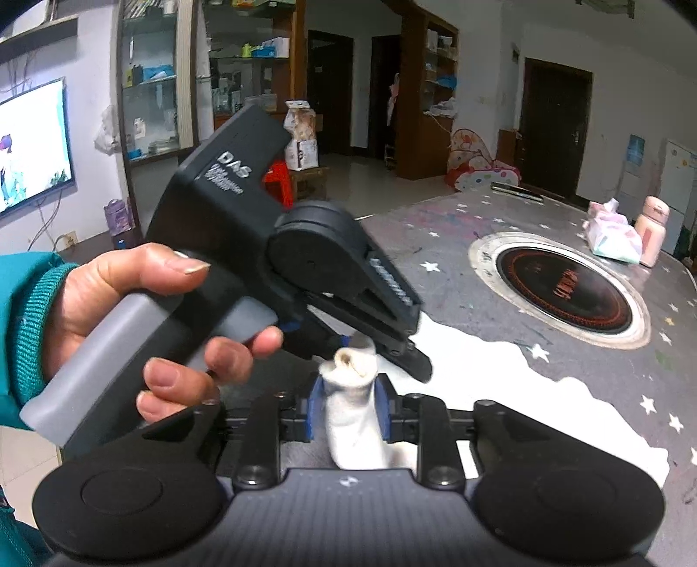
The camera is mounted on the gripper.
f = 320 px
Check whether the distance from the camera to the point at (x=293, y=452) is below 0.46 metres.
Options: Yes | No
Yes
What distance separates the point at (x=124, y=238) from the camera?
Options: 2.91 metres | 1.41 metres
1.41 metres
What's the z-distance of the point at (x=408, y=53) from the camera?
Options: 0.75 metres | 2.90 metres | 0.38 metres | 1.48 metres
2.90 metres
I need to know which is nearer the camera, the point at (x=121, y=182) or the point at (x=231, y=317).
Options: the point at (x=231, y=317) | the point at (x=121, y=182)
the point at (x=231, y=317)
Tell me which of the point at (x=156, y=237) and the point at (x=352, y=72) sits nearer to the lens.
Options: the point at (x=156, y=237) | the point at (x=352, y=72)
the point at (x=156, y=237)
Can you measure the point at (x=124, y=238) to the point at (x=408, y=53)?
Options: 12.53 metres | 6.62 metres | 3.50 metres | 23.71 metres
3.50 metres
